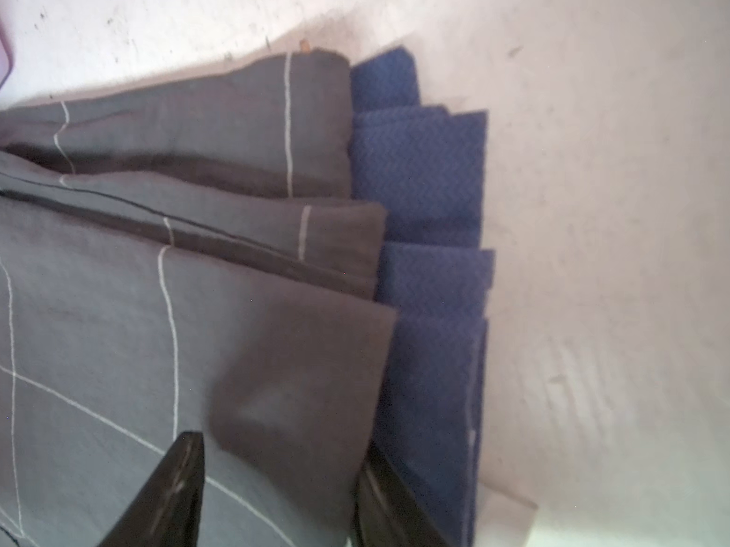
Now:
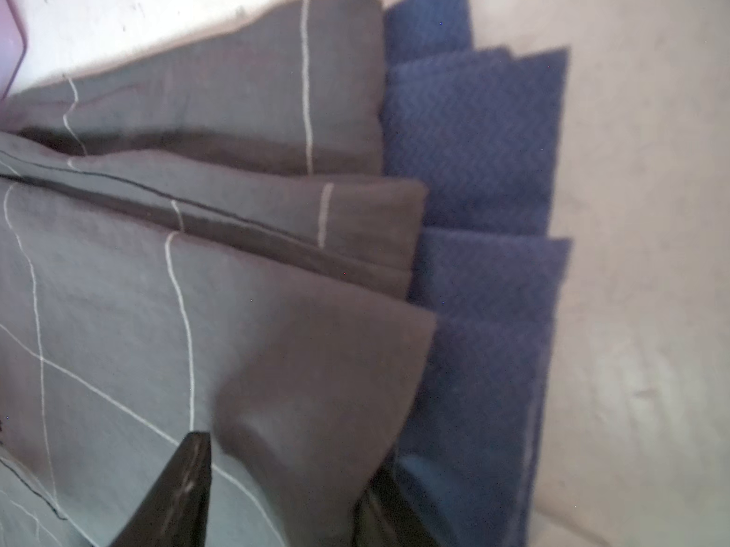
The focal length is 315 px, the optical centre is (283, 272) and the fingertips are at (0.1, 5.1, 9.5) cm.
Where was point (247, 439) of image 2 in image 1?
[232, 439]
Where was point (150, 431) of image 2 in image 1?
[131, 441]
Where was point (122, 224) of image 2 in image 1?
[114, 239]
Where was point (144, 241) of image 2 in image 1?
[137, 254]
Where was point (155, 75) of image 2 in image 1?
[149, 105]
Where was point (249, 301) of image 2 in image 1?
[237, 308]
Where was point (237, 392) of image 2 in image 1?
[221, 396]
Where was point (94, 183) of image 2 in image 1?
[84, 199]
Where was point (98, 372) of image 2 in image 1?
[77, 385]
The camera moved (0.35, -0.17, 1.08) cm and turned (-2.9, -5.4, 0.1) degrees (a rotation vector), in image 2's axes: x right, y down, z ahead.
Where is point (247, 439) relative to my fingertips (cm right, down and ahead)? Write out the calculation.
Same point in image 1: (232, 439)
Lens distortion: small, but non-square pixels can throw off triangulation
Estimated depth ~ 8.9 cm
Right of the camera ~ -1.0 cm
Down from the camera ~ 4.4 cm
Offset = (right, down, depth) - fingertips = (-1.0, 4.4, 8.9) - (0.1, 5.1, 9.5) = (-1.1, -0.7, -0.6) cm
Would closing now pinch that exact spot? yes
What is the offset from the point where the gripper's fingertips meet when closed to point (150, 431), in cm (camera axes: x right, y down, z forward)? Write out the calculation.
Same point in image 1: (131, 441)
Lens distortion: small
With the camera's turn undone = (131, 441) rotated by (2.9, 5.4, -0.1) degrees = (170, 415)
Parallax in x = 170 - 150 = 20 px
Pixels from centre = 170 - 283 = -113 px
Depth = (focal length * move right - pixels from centre * move ahead) / parallax = (315 * 0.35 - (-113) * 1.08) / 20 = (110.25 - (-122.04)) / 20 = 232.29 / 20 = 11.6 cm
Right of the camera ~ -4.9 cm
Down from the camera ~ 5.5 cm
Offset = (right, down, depth) - fingertips = (-4.9, 5.5, 11.6) - (0.1, 5.1, 9.5) = (-5.0, 0.4, 2.1) cm
Would closing now pinch that exact spot? no
